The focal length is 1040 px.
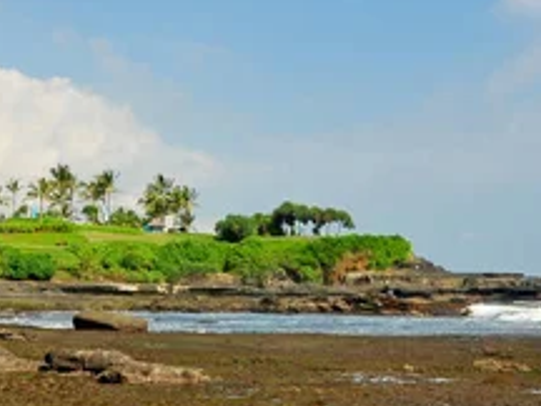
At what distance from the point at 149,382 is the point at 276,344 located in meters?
17.0

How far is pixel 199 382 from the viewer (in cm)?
2597

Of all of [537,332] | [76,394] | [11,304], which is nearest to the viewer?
[76,394]

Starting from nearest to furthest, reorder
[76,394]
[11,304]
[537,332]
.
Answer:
[76,394] < [537,332] < [11,304]

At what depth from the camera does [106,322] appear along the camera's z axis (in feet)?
152

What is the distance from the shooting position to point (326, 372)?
99.3 feet

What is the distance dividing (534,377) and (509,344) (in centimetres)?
1658

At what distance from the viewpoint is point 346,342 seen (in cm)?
4485

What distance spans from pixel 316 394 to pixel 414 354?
47.7 feet

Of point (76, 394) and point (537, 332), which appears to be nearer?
point (76, 394)

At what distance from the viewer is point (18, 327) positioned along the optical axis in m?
47.6

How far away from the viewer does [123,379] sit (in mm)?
25241

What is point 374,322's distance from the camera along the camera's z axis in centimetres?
7674

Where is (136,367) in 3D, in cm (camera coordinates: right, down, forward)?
(-336, 407, 2603)

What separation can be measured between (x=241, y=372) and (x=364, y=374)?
3424mm

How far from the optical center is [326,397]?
2356 centimetres

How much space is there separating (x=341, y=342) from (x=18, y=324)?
54.6 ft

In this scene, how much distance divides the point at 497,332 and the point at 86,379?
3869cm

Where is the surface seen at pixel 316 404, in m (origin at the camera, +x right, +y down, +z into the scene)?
(0.92, 4.16, 22.08)

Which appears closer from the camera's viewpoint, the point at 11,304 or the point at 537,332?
the point at 537,332

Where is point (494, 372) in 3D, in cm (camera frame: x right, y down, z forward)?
(645, 488, 3136)

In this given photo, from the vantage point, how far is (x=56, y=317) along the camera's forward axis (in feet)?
208
